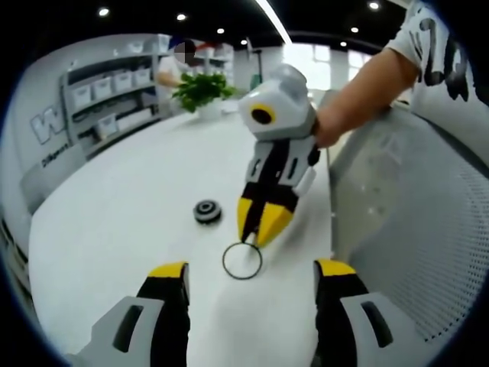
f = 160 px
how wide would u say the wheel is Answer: My estimate is 4.1 cm.
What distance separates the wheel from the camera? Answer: I'd estimate 22.7 cm.
